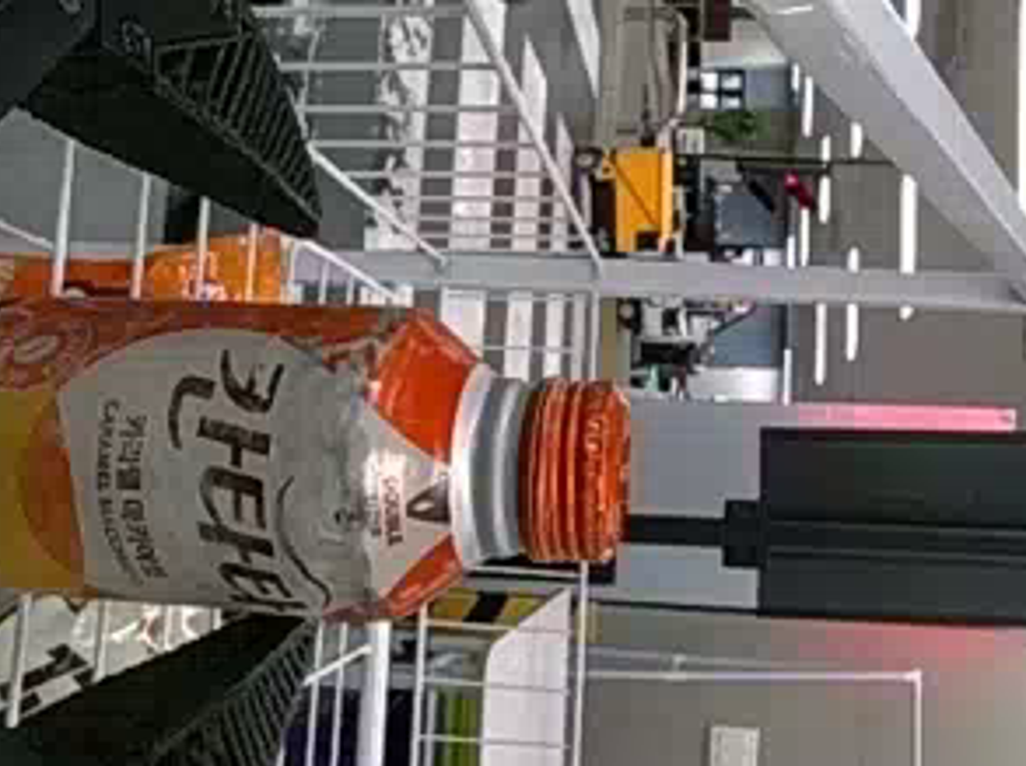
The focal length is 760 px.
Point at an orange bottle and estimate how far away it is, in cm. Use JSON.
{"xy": [274, 459], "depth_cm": 13.4}
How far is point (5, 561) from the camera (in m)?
0.147
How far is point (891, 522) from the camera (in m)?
1.293
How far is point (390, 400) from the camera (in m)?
0.139
